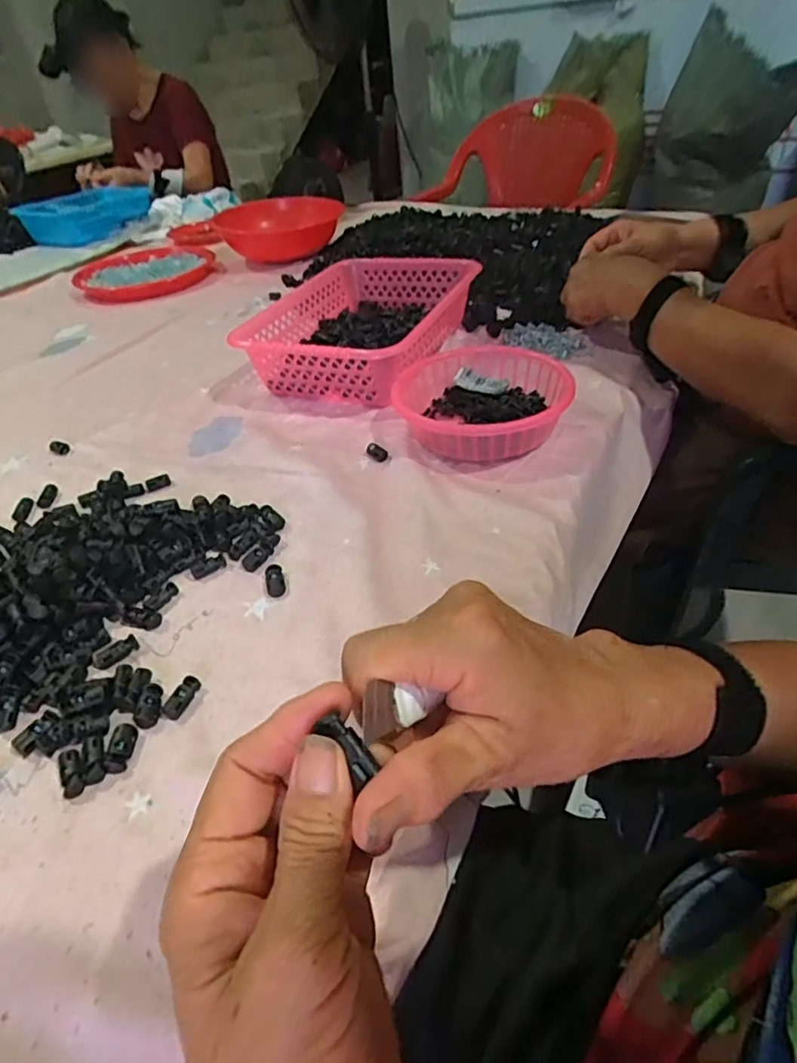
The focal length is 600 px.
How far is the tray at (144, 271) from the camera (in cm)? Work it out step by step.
Endpoints: (75, 287), (215, 257)
Actual size ≈ 26.7 cm
Apparent size = √((215 - 75)² + (287 - 257)²) = 143 px
Distance = focal length × actual size / apparent size = 600 × 26.7 / 143 = 112.0 cm
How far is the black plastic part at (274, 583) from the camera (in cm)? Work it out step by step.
Endpoints: (272, 564), (278, 599)
Actual size ≈ 2.7 cm
Apparent size = √((278 - 272)² + (599 - 564)²) = 36 px
Distance = focal length × actual size / apparent size = 600 × 2.7 / 36 = 45.0 cm
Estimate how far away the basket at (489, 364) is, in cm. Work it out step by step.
Endpoints: (391, 396), (574, 396)
Actual size ≈ 18.4 cm
Apparent size = 574 - 391 = 183 px
Distance = focal length × actual size / apparent size = 600 × 18.4 / 183 = 60.3 cm
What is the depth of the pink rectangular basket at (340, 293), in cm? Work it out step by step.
Endpoints: (234, 329), (453, 334)
Actual size ≈ 27.5 cm
Apparent size = √((453 - 234)² + (334 - 329)²) = 219 px
Distance = focal length × actual size / apparent size = 600 × 27.5 / 219 = 75.3 cm
